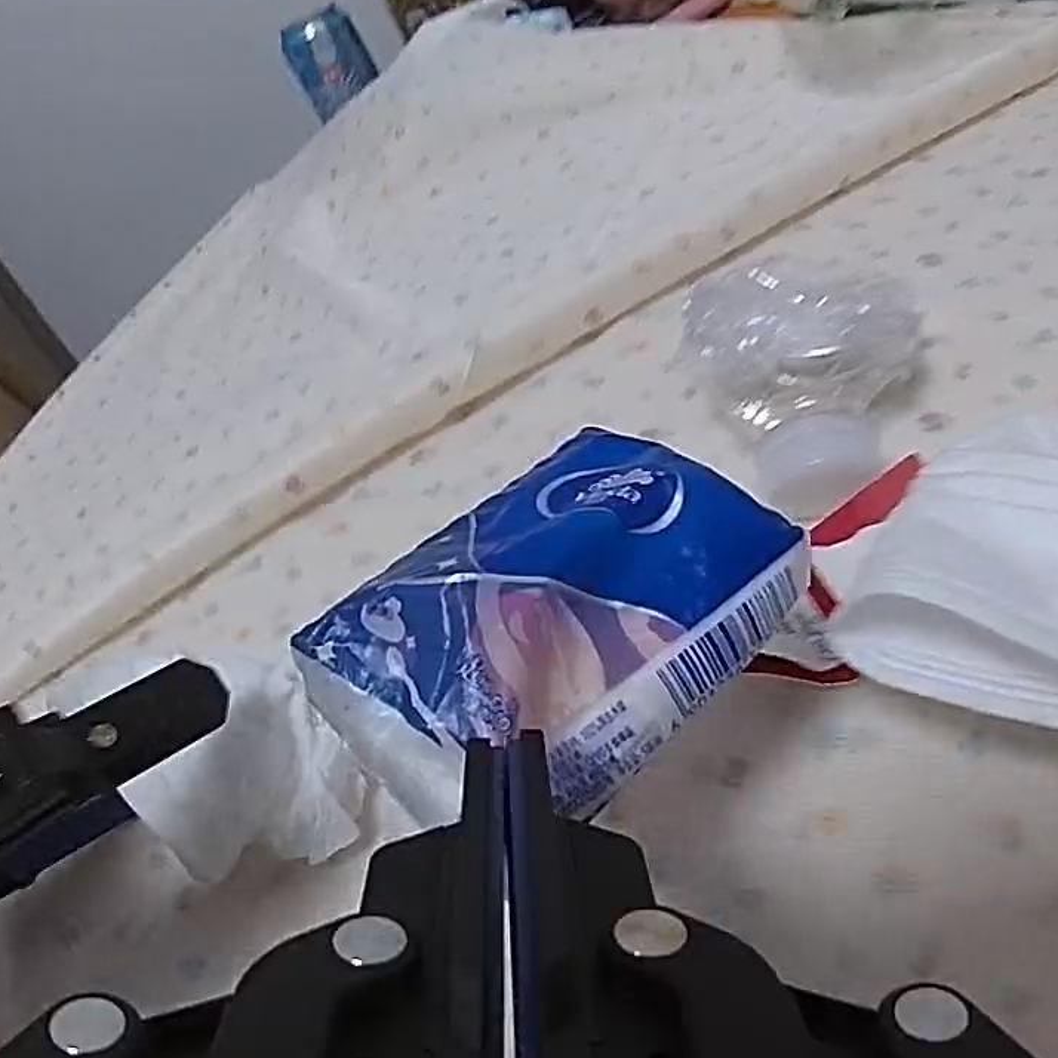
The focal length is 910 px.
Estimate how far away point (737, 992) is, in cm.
7.1
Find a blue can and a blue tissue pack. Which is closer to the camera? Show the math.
Blue can: at (323, 46), depth ≈ 67.7 cm
Blue tissue pack: at (603, 594), depth ≈ 14.3 cm
Compare the depths: 14.3 < 67.7
Closer to the camera: blue tissue pack
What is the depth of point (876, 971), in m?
0.149
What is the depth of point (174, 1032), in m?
0.072
